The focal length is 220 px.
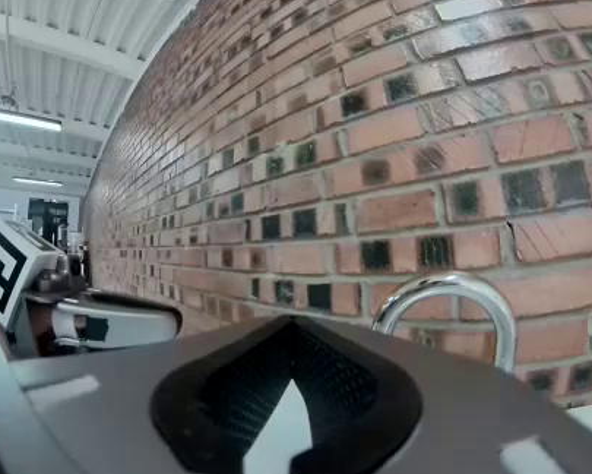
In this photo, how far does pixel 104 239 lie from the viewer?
1748 mm

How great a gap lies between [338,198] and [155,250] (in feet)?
2.582

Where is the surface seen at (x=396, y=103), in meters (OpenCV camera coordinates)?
(0.149, -0.192, 0.271)

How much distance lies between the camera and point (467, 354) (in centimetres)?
22.8

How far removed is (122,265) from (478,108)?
172.7 cm

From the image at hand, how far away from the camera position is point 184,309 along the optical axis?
64.3cm

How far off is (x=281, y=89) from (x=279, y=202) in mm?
243

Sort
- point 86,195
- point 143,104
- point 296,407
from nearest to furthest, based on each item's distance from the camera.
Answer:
point 296,407, point 143,104, point 86,195

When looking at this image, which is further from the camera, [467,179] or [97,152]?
[97,152]

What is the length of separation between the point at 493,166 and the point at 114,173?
7.510 ft

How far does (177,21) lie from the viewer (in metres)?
0.962

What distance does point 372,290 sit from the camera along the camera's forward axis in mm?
306

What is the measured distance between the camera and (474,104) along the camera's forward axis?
209 mm

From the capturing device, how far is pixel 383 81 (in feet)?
0.914

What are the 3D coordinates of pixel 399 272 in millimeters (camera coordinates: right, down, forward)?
(139, 50, 283)

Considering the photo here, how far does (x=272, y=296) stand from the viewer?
0.419 meters

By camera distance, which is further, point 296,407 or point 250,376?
point 296,407

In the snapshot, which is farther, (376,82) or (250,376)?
(376,82)

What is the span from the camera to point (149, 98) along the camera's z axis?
3.367 feet

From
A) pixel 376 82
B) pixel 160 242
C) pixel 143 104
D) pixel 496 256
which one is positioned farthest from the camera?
pixel 143 104

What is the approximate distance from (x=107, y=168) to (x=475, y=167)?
293.4 centimetres

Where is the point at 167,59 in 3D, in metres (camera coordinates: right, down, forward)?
(-0.755, -1.014, 0.925)

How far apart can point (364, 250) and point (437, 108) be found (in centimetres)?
22.4
